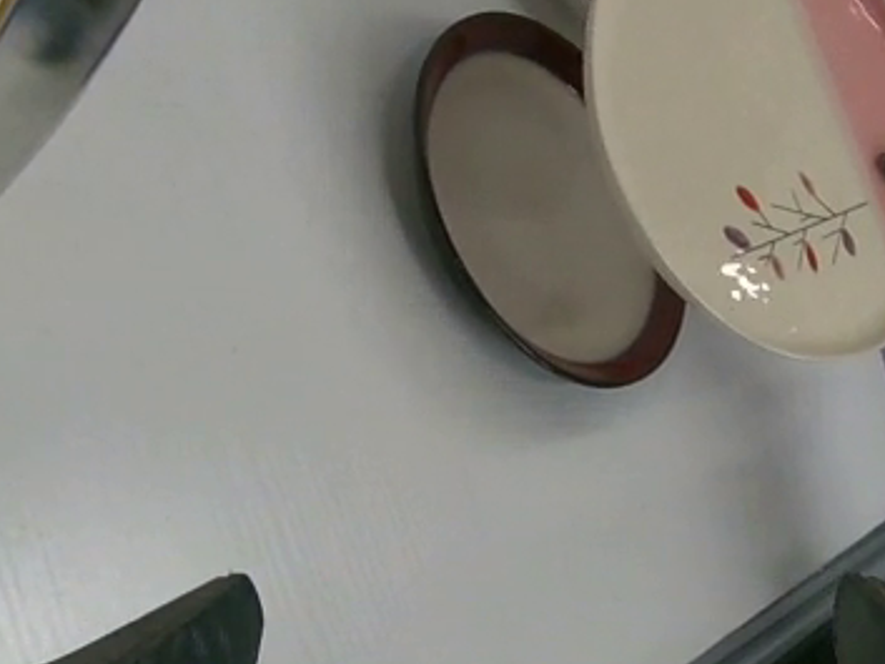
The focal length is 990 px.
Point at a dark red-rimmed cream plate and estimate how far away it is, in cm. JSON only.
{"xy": [542, 246], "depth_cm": 50.4}
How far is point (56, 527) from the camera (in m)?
0.316
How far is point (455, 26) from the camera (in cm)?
47.8
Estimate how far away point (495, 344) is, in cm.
48.0
